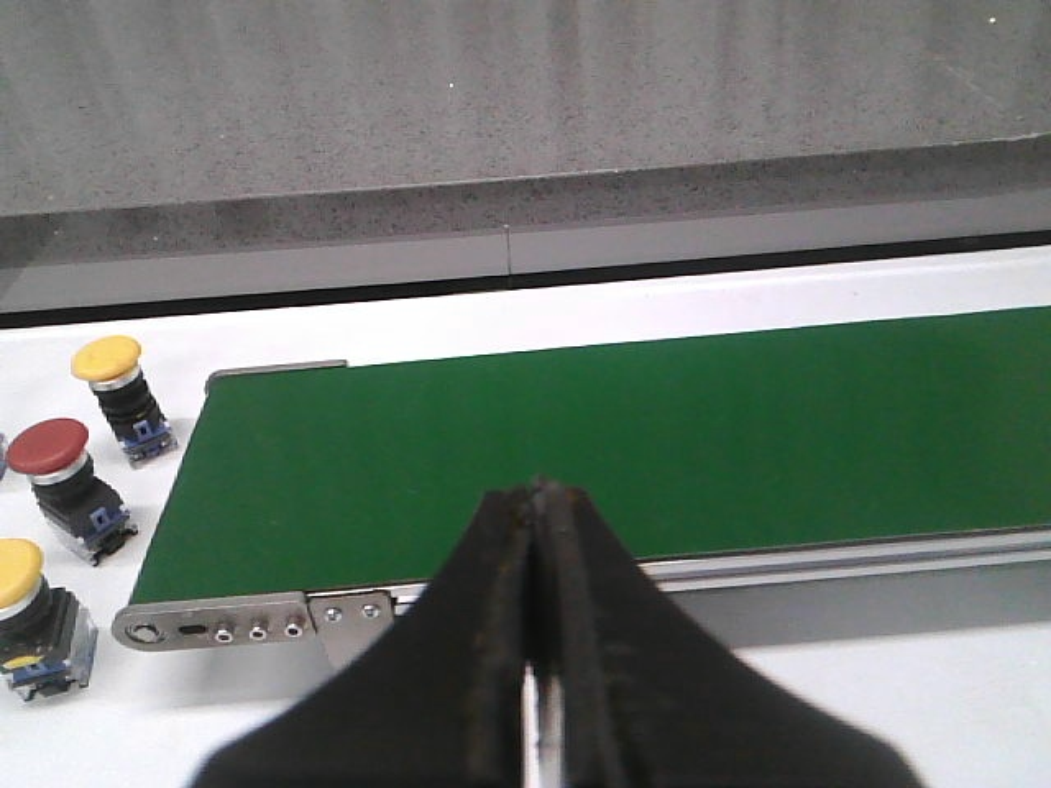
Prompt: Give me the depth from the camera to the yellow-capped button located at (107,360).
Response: The distance between the camera and the yellow-capped button located at (107,360) comes out to 18.2 in.

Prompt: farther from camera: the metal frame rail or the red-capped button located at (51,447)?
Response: Looking at the metal frame rail and the red-capped button located at (51,447), the one further back is the red-capped button.

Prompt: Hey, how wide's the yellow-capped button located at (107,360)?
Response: Width-wise, the yellow-capped button located at (107,360) comes in at 1.4 in.

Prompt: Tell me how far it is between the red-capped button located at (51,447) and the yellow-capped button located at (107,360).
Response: The Euclidean distance from the red-capped button located at (51,447) to the yellow-capped button located at (107,360) measures 2.8 in.

